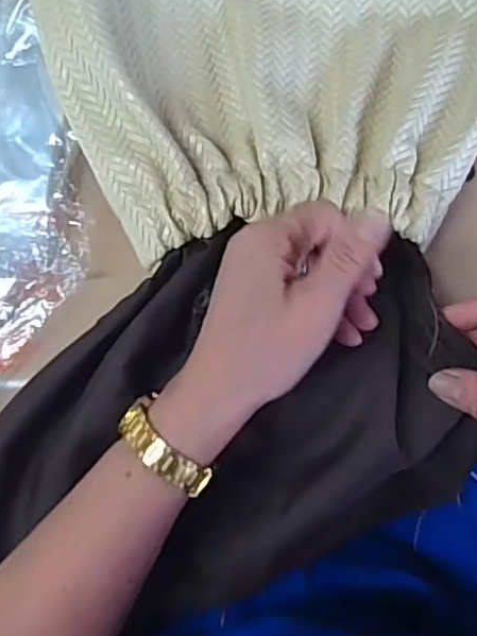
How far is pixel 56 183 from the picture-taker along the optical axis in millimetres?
376

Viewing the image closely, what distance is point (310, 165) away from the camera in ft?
1.15

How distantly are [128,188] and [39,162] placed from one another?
0.249 feet

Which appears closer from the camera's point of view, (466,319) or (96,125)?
(466,319)

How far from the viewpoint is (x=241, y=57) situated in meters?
0.37

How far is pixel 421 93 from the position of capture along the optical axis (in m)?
0.35

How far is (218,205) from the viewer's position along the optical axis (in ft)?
1.12

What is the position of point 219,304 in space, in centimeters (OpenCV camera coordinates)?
(-0.9, -0.9, 31.3)

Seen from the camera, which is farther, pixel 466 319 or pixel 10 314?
pixel 10 314

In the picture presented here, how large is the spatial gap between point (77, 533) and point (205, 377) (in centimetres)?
8.5

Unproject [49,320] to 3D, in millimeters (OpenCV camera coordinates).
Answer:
(-112, -2, 382)

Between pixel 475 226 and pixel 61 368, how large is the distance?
26.0 centimetres

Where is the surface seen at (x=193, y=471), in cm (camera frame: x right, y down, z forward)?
(-1.9, 6.6, 30.4)

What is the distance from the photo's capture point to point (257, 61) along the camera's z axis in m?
0.36

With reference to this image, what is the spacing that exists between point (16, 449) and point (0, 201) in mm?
148

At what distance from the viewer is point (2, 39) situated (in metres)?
0.39

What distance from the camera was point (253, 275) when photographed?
0.983 ft

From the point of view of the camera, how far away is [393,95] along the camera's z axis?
37.2cm

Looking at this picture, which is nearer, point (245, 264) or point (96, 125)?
point (245, 264)

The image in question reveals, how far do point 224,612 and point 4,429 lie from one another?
151 millimetres

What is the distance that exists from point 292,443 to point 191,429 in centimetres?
7.2
